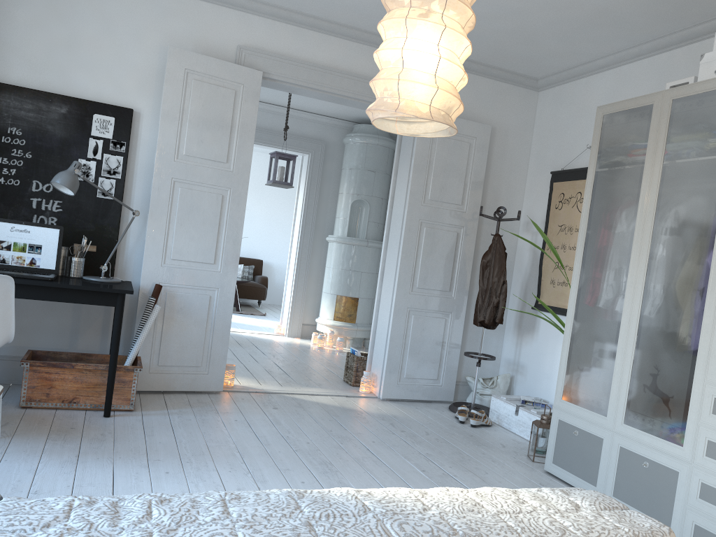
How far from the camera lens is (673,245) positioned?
5159 mm

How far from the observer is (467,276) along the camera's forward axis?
17.0ft

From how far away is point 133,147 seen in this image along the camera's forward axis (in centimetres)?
424

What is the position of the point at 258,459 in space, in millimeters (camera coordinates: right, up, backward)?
(-524, -943, -3262)

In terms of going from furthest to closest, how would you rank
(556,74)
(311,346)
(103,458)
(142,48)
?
(311,346), (556,74), (142,48), (103,458)

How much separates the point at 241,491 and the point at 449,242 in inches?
155

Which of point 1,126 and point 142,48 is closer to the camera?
point 1,126

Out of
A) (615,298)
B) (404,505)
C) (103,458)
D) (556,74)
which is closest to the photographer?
(404,505)

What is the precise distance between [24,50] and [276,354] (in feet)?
11.8

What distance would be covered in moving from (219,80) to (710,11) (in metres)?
3.10

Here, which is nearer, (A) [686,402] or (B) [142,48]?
(B) [142,48]

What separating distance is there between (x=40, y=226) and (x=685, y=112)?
5415mm

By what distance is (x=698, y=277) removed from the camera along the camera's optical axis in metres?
4.81

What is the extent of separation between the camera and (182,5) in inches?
168

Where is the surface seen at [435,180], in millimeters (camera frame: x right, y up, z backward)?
(629, 799, -5000)

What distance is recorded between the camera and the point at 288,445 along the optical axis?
11.6 ft

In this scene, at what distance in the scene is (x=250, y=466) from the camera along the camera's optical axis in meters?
3.14

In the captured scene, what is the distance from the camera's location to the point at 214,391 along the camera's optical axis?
4535mm

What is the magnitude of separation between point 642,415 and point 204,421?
11.4 ft

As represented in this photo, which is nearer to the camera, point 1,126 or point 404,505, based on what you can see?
point 404,505

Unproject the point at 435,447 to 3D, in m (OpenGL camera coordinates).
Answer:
(0.49, -1.05, -3.89)

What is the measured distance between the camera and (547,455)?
368cm

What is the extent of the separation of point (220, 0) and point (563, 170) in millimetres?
2861
